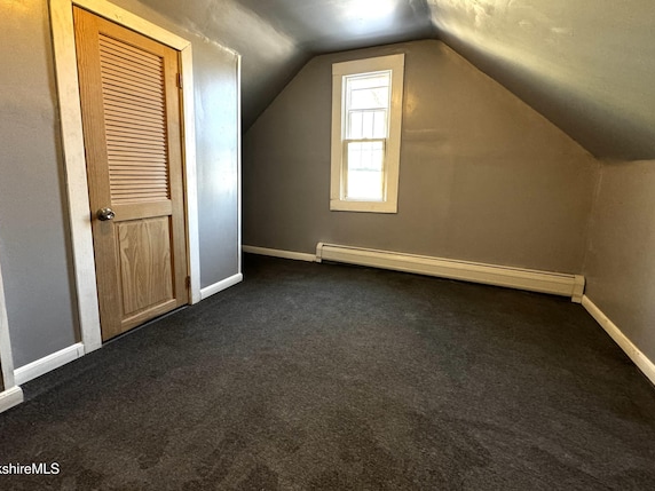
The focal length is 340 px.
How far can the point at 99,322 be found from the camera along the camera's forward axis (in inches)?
86.4

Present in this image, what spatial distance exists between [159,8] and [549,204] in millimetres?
3601

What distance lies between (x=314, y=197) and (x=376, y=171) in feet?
2.80

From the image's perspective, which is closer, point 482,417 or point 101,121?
point 482,417

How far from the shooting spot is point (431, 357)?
6.94 ft

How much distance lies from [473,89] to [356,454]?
338 centimetres

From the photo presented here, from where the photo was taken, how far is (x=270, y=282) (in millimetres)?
3564

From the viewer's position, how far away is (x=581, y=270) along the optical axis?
3.13 metres

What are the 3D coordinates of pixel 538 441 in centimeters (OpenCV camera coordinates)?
(92, 85, 143)

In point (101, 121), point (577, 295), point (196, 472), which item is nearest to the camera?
point (196, 472)

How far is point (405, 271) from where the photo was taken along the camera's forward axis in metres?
3.87

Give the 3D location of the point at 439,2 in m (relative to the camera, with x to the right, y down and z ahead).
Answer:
(0.83, -1.80, 2.47)

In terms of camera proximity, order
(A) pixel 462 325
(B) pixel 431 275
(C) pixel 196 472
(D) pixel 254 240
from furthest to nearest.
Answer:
(D) pixel 254 240 > (B) pixel 431 275 > (A) pixel 462 325 > (C) pixel 196 472

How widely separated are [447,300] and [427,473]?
1.97 meters

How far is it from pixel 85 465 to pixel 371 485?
3.59 ft

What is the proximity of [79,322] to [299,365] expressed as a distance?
1.36 m

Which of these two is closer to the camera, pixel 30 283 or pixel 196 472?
pixel 196 472

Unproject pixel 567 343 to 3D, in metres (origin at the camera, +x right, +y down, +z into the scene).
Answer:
(1.68, 0.69, 2.29)

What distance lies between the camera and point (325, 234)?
4300 mm

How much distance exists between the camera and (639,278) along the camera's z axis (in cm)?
213

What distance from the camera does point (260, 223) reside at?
15.5ft

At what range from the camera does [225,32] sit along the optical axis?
2839 millimetres

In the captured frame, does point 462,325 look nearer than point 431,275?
Yes
